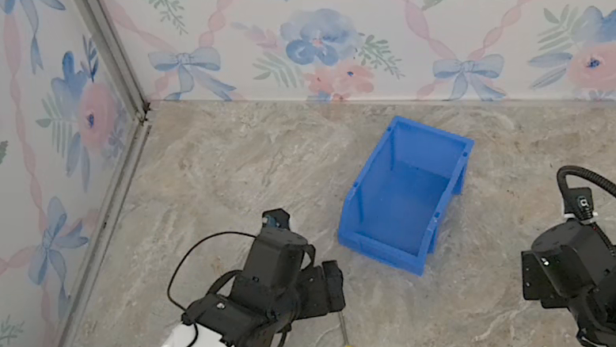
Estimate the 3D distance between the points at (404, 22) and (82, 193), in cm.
66.7
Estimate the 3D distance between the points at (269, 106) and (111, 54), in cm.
31.1
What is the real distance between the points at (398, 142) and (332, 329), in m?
0.35
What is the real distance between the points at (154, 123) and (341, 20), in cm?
44.0
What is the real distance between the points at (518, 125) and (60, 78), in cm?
83.8
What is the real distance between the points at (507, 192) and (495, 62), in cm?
27.5
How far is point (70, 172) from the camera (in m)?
1.02
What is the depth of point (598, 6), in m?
1.08
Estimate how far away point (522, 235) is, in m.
1.03
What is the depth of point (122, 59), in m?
1.15
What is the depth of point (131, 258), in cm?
100.5
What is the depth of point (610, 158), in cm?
114.3
